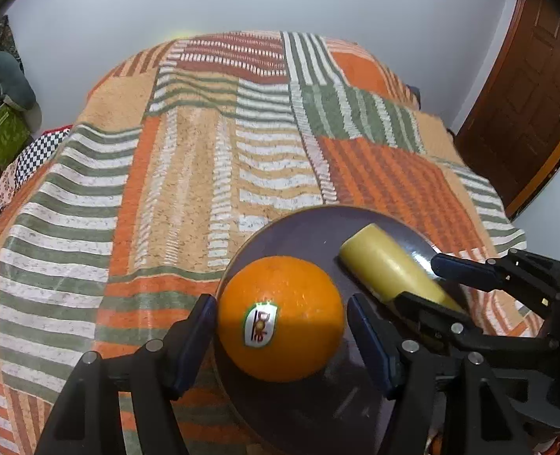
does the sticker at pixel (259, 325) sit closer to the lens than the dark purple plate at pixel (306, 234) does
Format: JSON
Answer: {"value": true}
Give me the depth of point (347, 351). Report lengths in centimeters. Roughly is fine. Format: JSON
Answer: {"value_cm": 14}
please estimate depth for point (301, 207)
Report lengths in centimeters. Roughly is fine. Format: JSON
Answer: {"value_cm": 19}
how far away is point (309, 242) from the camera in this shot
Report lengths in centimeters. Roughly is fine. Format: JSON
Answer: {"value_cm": 17}
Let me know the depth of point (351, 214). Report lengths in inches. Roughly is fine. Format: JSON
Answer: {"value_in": 7}
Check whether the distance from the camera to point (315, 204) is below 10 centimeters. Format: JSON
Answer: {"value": false}
